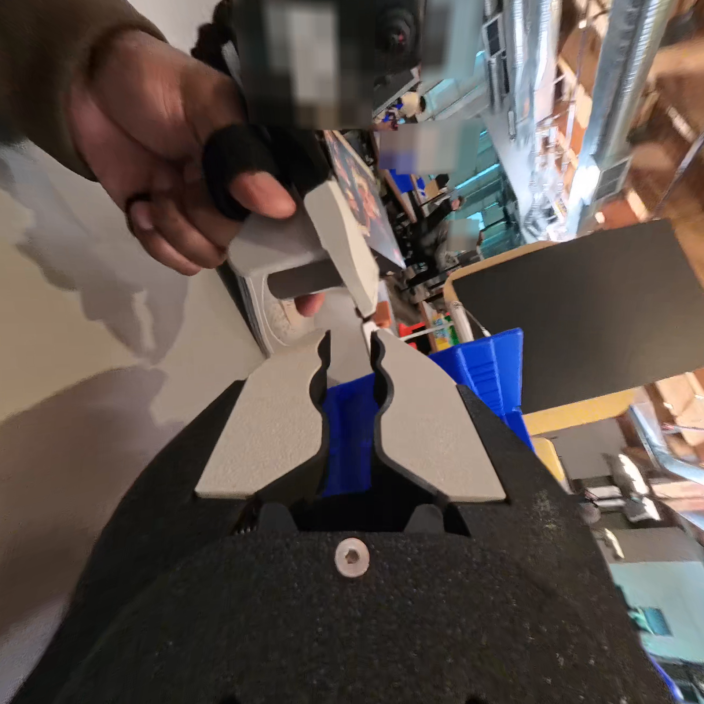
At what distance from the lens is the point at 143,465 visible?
0.18 metres

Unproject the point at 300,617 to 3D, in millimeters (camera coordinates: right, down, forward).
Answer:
(-7, 39, 43)

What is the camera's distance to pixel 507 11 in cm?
439.6

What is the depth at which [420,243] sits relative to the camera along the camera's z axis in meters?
3.98

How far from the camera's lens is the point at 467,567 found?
4.9cm

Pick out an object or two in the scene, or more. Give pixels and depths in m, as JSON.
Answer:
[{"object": "dark panel", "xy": [571, 312], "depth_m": 0.542}]

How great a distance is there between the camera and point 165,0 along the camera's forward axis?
367 millimetres

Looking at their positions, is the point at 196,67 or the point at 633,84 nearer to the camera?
the point at 196,67

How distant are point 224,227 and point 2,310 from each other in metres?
0.12

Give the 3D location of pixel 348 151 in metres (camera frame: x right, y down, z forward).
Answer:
(-0.007, -0.397, 0.587)

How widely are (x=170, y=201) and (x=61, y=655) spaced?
6.71 inches

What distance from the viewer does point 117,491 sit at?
169 mm

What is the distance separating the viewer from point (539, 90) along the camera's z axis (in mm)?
4744

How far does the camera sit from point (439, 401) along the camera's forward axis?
89 millimetres

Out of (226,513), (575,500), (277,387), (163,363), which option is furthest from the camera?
(575,500)

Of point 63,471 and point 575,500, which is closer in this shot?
point 63,471

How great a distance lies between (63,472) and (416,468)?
0.617 ft

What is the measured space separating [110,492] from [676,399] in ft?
23.59
